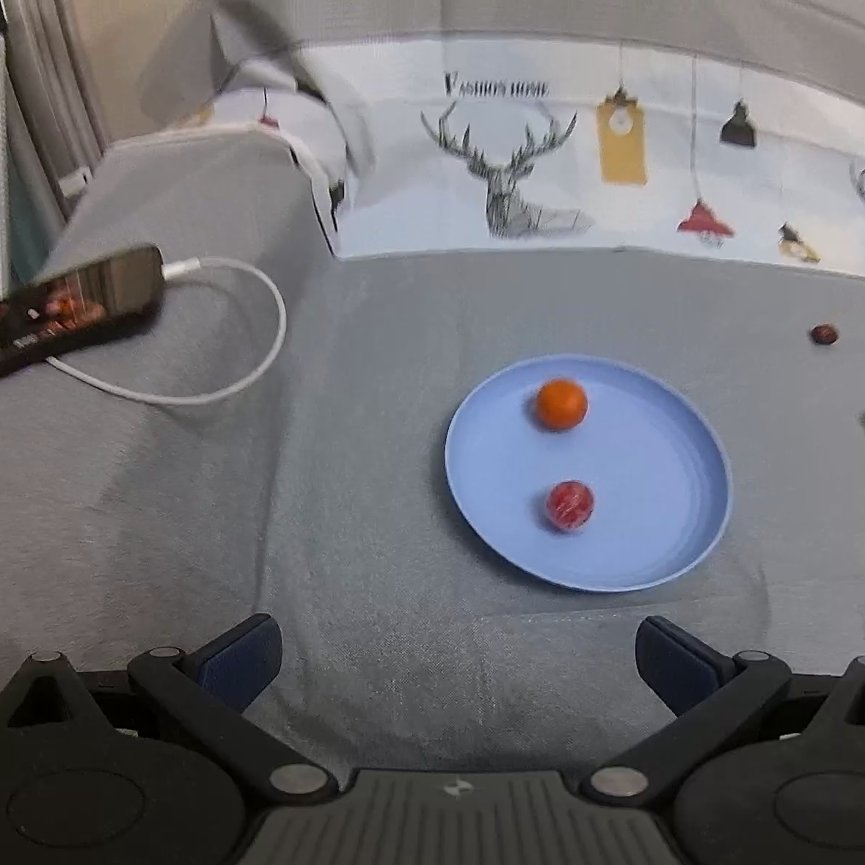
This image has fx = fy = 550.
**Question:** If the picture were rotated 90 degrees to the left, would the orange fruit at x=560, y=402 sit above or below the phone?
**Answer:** above

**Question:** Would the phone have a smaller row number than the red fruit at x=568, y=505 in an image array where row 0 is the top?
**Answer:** yes

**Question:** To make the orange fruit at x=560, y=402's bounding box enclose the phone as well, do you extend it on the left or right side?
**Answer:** left

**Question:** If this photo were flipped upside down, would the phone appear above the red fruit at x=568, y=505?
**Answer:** no

